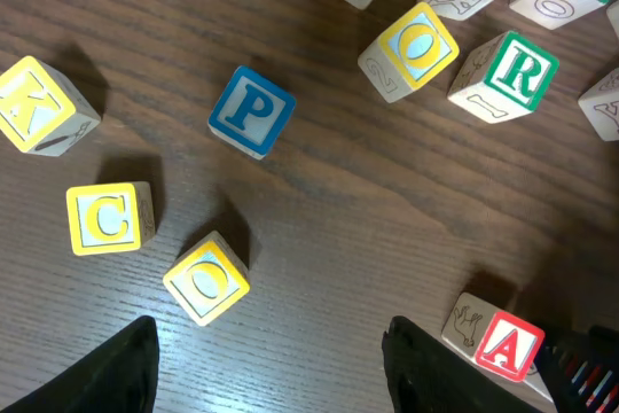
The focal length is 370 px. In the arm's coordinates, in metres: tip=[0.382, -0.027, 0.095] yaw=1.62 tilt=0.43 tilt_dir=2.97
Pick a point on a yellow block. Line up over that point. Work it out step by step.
Yellow block: at (205, 282)
Going straight down, the gripper lands at: (248, 269)
Error right in the picture ~ -0.019 m
Error up in the picture ~ -0.004 m
Picture right, in the arm's axes = (cos(yaw), sin(yaw)) = (cos(1.62), sin(1.62)) = (-0.049, 0.999)
Picture up, in the arm's axes = (-sin(yaw), cos(yaw)) = (-0.999, -0.049)
Move = error right * picture right + error up * picture up = -0.019 * (-0.049, 0.999) + (-0.004) * (-0.999, -0.049) = (0.005, -0.019) m
Goal = tip + move = (0.382, -0.027) + (0.005, -0.019) = (0.387, -0.046) m
Distance to move = sqrt(0.005**2 + (-0.019)**2) = 0.01965 m
Already lined up (within 0.02 m)? 0.01965 < 0.02, so yes
